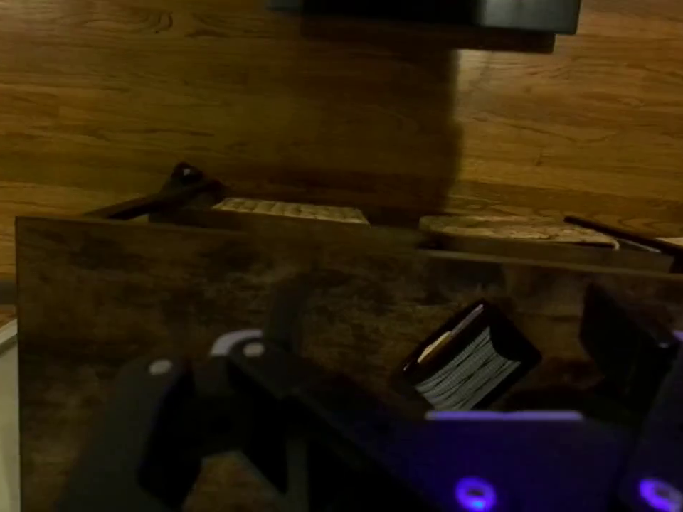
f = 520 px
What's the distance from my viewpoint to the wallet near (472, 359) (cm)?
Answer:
Depth: 49.9cm.
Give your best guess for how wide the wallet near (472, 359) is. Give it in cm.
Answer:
Roughly 11.3cm.
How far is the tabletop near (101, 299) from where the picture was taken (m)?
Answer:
Maybe 0.500m.
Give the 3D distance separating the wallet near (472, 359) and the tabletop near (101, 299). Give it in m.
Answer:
Somewhere around 0.360m.
